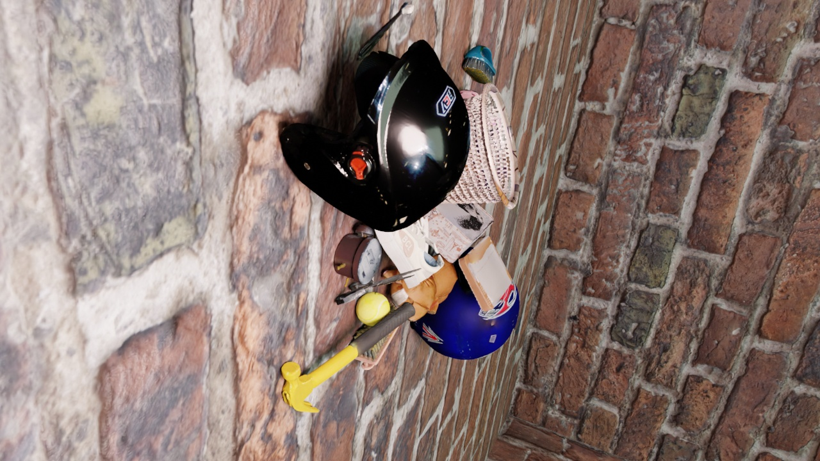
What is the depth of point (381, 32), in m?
0.938
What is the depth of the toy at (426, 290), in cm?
127.2
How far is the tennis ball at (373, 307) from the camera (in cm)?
113.1
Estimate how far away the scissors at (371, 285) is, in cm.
101.7
